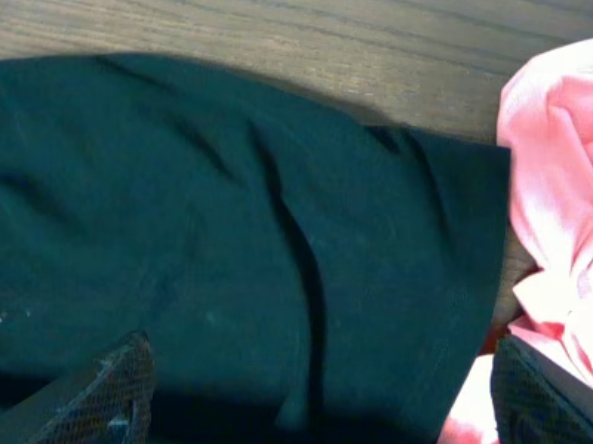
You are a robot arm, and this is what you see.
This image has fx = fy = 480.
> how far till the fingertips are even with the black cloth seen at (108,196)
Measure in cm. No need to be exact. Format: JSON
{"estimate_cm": 19}
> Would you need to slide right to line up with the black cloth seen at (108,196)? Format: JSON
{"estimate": false}
